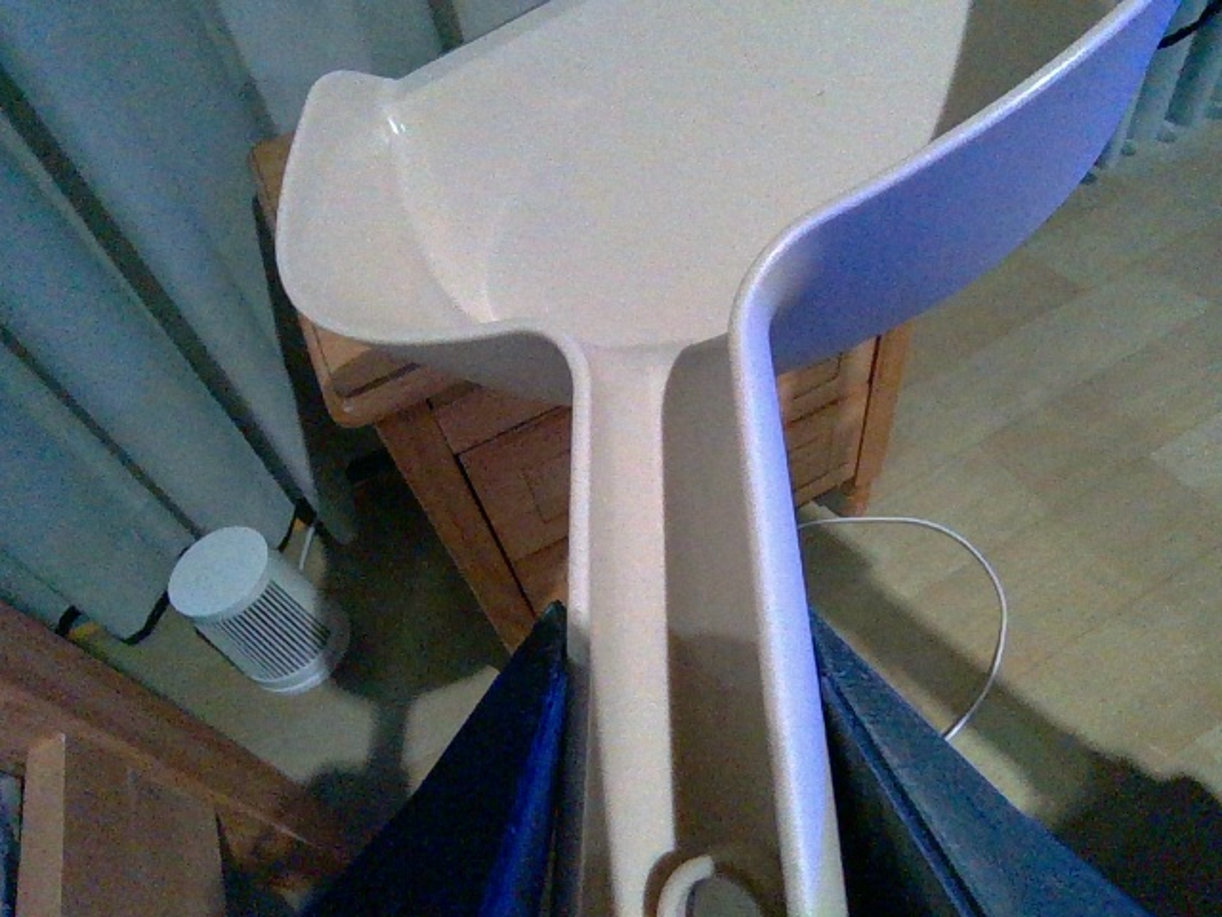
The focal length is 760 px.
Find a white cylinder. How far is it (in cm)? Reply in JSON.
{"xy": [243, 597], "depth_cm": 75.9}
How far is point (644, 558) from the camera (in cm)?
10.9
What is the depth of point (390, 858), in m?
0.06
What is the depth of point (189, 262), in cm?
66.9
